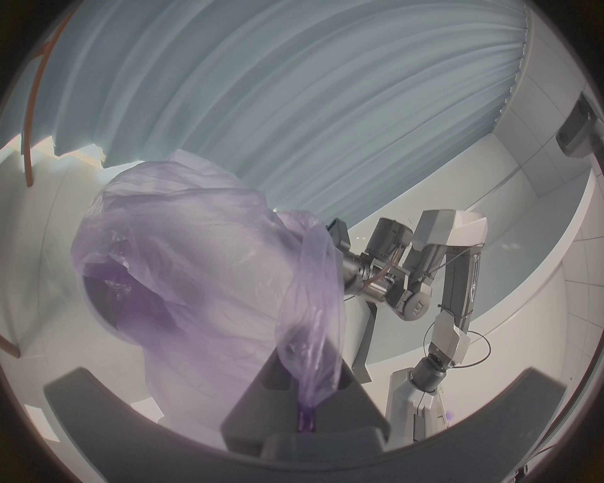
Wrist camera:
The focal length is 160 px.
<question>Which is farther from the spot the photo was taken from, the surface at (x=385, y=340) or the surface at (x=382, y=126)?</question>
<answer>The surface at (x=385, y=340).</answer>
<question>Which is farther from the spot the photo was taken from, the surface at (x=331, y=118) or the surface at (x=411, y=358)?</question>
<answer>The surface at (x=411, y=358).</answer>
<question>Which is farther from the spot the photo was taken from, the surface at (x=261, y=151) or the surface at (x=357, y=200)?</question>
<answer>The surface at (x=357, y=200).</answer>
